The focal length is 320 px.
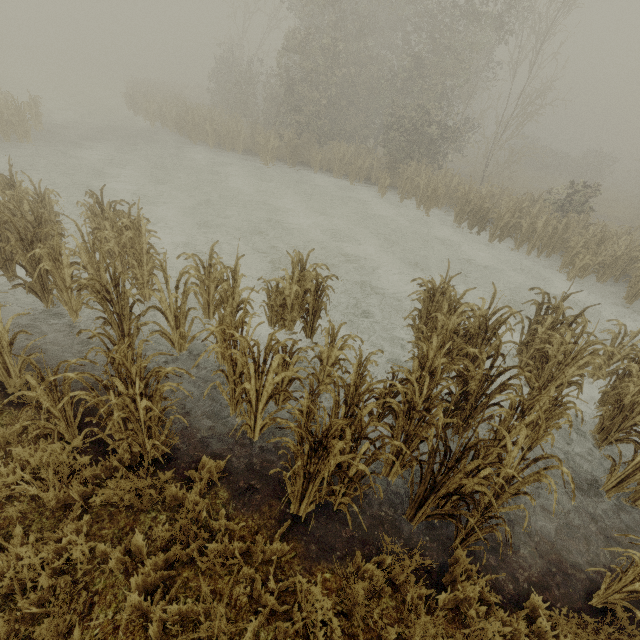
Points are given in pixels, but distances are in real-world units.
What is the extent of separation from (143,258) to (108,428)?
410 centimetres

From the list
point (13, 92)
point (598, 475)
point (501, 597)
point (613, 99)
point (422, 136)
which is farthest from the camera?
point (613, 99)

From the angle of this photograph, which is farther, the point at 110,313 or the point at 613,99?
the point at 613,99

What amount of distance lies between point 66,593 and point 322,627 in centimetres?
247

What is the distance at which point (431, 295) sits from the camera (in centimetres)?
665

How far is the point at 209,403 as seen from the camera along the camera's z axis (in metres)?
5.09

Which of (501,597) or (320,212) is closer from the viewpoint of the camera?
(501,597)

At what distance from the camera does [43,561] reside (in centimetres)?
314

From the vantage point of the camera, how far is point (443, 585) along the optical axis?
3.59m

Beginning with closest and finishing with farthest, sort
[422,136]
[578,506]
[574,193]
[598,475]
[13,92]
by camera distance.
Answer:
1. [578,506]
2. [598,475]
3. [574,193]
4. [422,136]
5. [13,92]

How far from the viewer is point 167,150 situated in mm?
18219

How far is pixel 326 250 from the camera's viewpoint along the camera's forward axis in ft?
35.5

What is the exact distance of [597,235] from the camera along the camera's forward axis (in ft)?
38.9

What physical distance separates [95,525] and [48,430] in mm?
1301

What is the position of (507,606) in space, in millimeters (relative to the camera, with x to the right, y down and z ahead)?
(2062, 3151, 3520)

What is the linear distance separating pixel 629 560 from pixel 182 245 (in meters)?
11.1

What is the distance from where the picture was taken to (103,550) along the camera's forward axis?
3.24m

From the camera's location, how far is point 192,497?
11.7ft

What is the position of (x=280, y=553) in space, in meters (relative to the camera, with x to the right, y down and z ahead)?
(-0.43, 2.54, 3.48)

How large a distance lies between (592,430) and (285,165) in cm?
1951

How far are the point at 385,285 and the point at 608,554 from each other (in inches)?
272

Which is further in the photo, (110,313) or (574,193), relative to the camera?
(574,193)
